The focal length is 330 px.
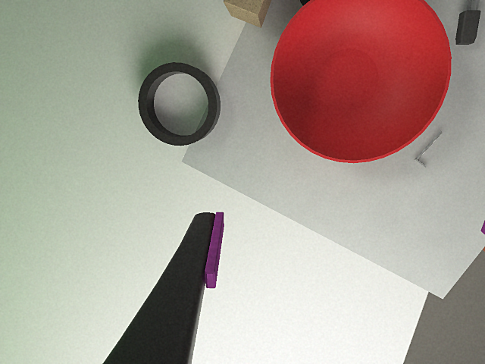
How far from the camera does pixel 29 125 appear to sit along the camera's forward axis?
1.454 feet

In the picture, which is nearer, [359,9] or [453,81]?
[359,9]

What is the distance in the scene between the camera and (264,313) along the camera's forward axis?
0.468m

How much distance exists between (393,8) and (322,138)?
146mm

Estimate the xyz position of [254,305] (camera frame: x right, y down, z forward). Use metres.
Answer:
(0.018, 0.176, 0.467)

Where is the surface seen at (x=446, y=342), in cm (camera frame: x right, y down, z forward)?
(74.8, 58.7, 120.2)

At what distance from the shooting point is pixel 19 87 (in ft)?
1.419

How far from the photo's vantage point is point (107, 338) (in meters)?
0.510

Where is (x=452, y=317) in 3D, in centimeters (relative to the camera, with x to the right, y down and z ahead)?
(75.2, 48.8, 117.8)

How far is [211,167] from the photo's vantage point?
42.7 cm

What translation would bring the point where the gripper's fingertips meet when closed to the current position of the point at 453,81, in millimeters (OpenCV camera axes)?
(206, -124, 274)

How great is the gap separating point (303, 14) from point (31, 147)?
1.281ft

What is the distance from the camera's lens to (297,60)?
370mm

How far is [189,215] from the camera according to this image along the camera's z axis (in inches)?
17.58

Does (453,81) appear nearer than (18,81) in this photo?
Yes

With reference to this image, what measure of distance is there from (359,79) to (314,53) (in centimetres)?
6.0

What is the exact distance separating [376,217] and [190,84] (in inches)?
11.33

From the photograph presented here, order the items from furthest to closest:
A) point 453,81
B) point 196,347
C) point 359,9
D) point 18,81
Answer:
point 196,347 > point 18,81 > point 453,81 > point 359,9

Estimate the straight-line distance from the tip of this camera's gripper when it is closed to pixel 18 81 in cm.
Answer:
48.9

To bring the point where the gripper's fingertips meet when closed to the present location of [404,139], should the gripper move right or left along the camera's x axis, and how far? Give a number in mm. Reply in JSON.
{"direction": "right", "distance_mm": 137}

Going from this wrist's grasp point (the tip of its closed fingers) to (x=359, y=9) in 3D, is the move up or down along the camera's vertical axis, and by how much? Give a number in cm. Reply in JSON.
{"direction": "up", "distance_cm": 19.2}

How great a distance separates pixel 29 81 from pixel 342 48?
0.397 metres

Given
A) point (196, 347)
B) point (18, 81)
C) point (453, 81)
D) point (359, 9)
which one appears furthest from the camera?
point (196, 347)

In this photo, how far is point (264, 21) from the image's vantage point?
0.380 m

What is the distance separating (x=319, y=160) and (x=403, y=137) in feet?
0.325

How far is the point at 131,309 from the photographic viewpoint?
1.616ft

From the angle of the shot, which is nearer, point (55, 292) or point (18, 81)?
point (18, 81)
